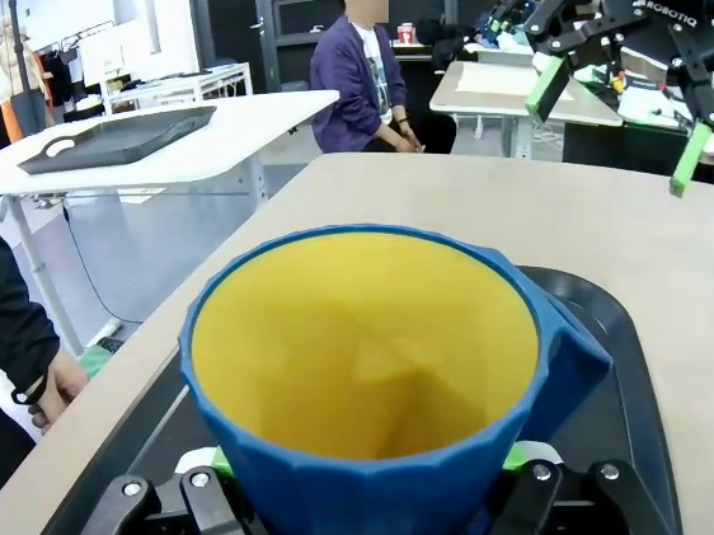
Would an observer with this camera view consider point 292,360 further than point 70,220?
No

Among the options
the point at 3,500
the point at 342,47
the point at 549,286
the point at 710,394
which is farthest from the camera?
the point at 342,47

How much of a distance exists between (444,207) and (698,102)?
0.881ft

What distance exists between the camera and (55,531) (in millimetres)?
151

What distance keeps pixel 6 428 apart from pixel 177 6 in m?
5.253

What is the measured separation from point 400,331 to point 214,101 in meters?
1.165

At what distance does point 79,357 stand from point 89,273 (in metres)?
0.909

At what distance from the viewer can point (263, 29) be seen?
429.9 cm

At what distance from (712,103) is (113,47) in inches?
198.65

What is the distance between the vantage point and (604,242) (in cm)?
35.4

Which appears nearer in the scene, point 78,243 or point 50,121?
point 78,243

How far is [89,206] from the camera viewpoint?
10.139 feet

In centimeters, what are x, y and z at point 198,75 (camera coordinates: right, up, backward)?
(-140.3, 170.9, -368.6)

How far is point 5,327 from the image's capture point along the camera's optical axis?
280mm

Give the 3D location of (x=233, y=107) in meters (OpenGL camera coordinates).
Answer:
(-0.296, 0.384, -1.032)

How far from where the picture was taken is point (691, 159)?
0.607ft

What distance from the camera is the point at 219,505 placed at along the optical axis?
0.282 ft

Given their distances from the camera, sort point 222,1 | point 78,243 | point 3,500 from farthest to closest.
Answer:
point 222,1 > point 78,243 > point 3,500

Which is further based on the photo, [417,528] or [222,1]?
[222,1]

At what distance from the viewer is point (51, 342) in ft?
1.011

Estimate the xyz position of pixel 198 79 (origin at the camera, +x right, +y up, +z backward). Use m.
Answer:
(-1.320, 1.576, -3.478)

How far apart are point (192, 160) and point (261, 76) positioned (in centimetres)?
442.2

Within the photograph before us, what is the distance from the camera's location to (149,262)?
221.4 cm
